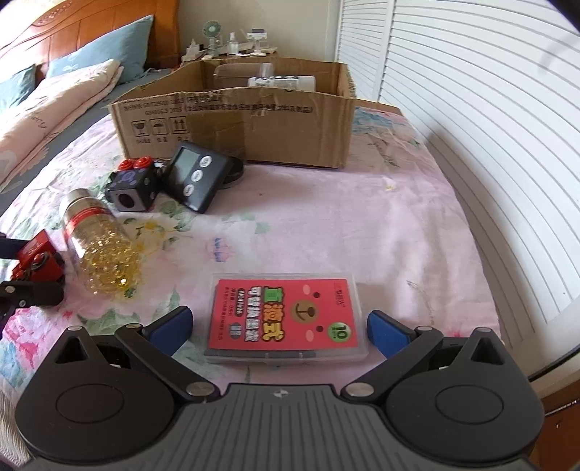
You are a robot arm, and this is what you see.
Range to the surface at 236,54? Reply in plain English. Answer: About 104.6 cm.
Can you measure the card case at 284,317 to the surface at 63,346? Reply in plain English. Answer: Roughly 10.9 cm.
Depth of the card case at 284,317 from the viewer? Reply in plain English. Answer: Around 14.4 cm.
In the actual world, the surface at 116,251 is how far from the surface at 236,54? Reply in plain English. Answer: approx 129.2 cm
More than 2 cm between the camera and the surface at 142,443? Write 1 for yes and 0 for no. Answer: 1
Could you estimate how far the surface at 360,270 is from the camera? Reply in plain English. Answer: Roughly 17.4 cm from the viewpoint.
